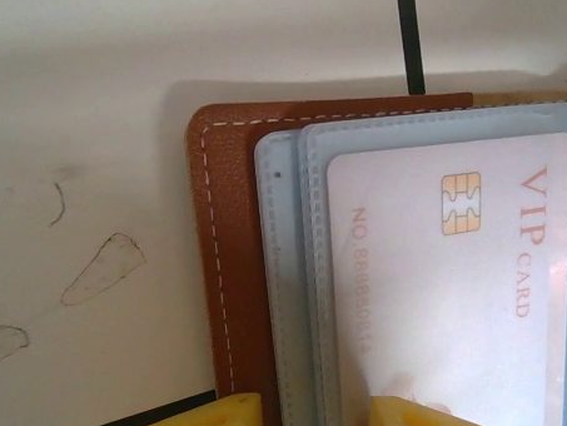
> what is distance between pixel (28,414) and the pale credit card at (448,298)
78 millimetres
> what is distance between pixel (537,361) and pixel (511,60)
65 millimetres
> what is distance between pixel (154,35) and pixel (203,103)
13 millimetres
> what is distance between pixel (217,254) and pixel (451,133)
47 millimetres
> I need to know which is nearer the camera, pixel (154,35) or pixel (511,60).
pixel (154,35)
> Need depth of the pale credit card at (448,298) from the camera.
92 millimetres
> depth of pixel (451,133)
88 millimetres
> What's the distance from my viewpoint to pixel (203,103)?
88 millimetres
